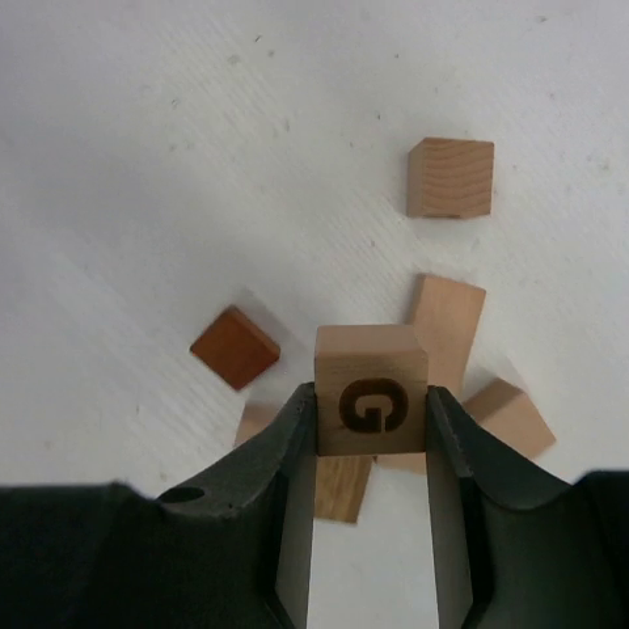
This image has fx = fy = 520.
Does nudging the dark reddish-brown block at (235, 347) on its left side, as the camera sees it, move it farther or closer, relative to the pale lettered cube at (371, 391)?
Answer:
closer
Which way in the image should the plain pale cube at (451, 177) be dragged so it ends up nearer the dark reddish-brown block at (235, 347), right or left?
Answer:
left
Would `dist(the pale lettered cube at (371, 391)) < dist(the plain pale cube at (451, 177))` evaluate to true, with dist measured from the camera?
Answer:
yes
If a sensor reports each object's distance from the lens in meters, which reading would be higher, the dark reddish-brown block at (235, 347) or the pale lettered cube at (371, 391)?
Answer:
the dark reddish-brown block
